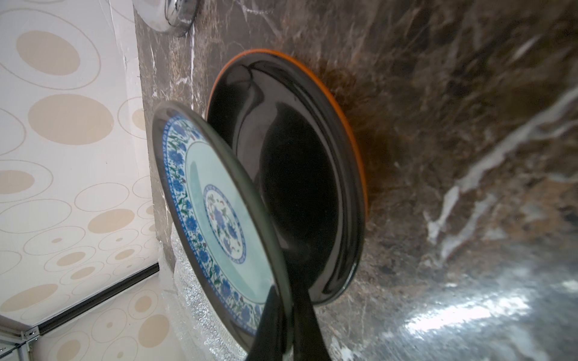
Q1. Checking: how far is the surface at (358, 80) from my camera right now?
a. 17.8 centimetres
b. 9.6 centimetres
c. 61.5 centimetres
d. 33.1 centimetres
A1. b.

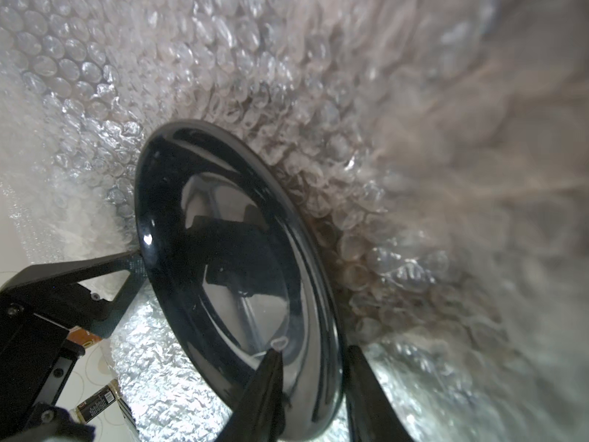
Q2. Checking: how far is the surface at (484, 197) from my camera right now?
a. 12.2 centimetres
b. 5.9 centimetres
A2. b.

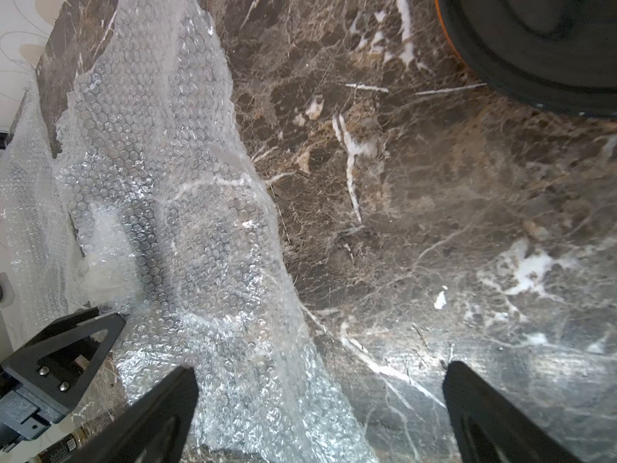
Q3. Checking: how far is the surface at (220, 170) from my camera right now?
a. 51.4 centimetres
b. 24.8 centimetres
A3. b.

